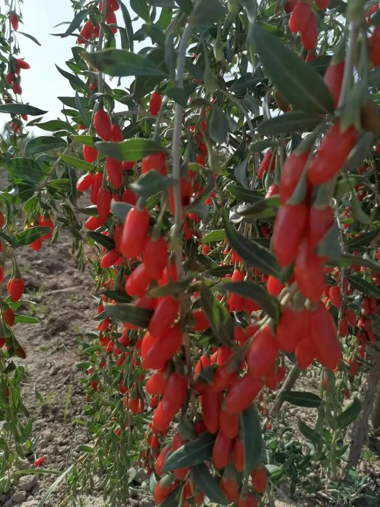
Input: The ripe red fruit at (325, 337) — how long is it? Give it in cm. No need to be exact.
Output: It comes to about 2 cm.
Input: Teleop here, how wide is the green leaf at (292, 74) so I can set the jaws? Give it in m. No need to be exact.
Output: 0.01 m wide.
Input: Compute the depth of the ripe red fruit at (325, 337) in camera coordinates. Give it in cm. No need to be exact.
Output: The ripe red fruit at (325, 337) sits about 16 cm away.
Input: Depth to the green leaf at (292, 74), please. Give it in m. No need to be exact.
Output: 0.15 m or so.
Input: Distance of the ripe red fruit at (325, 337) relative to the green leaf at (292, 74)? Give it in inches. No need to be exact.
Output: ~3 in
